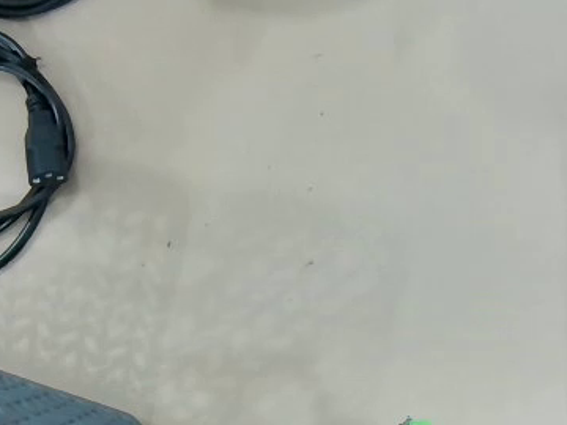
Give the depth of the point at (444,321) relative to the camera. The camera is 32.3 centimeters from the point at (444,321).
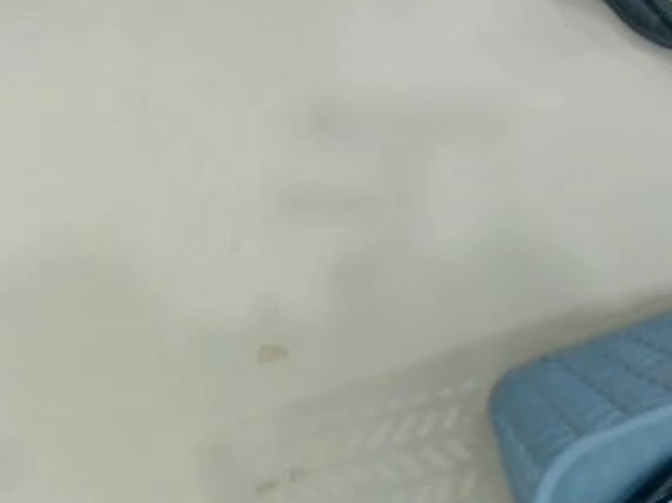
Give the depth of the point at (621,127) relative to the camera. The camera is 34.6 centimeters from the point at (621,127).
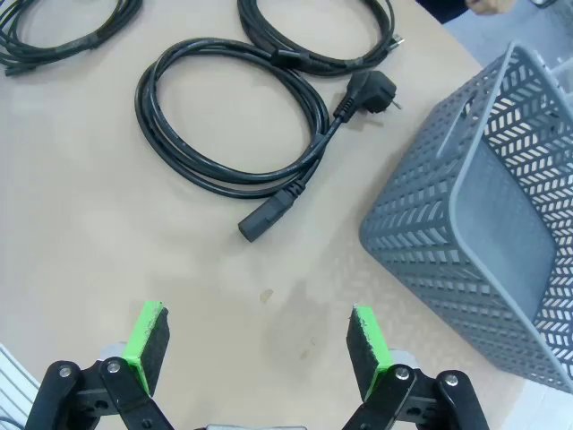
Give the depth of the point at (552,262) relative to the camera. The camera is 34.9 centimeters from the point at (552,262).
